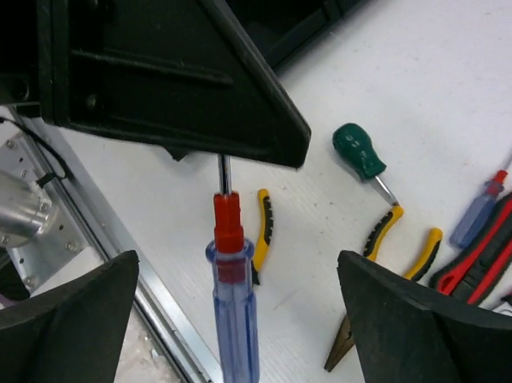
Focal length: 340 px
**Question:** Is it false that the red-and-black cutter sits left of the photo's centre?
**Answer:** yes

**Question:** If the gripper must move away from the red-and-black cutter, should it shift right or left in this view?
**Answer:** left

